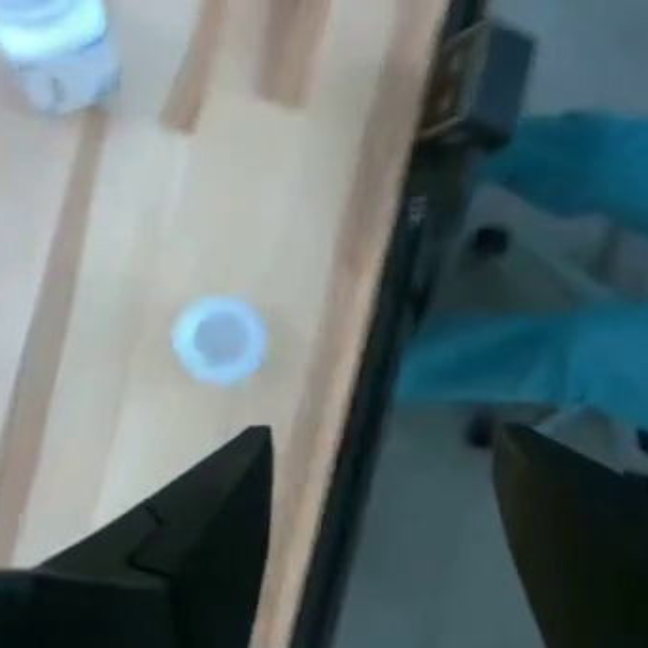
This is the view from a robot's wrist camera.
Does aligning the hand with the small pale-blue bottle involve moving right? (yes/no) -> No
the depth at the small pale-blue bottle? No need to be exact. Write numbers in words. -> Two hundred seventy-one millimetres
